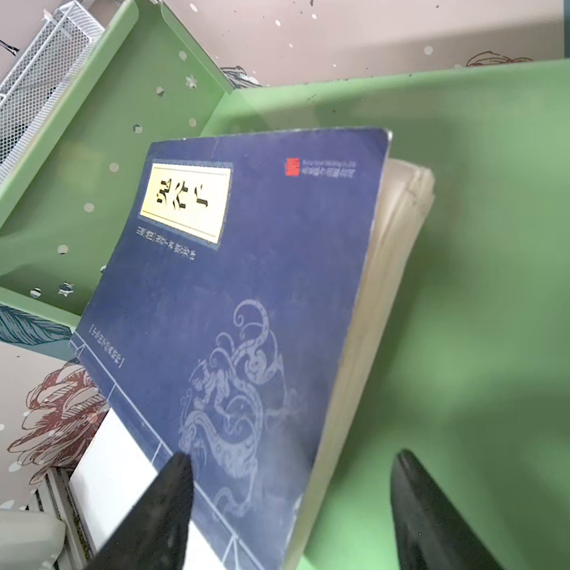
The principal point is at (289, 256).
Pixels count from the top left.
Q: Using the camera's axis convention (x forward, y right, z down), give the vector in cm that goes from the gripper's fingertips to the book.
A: [4.4, -2.4, -2.2]
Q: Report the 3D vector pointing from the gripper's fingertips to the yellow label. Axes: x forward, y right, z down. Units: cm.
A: [8.8, -5.1, -7.8]
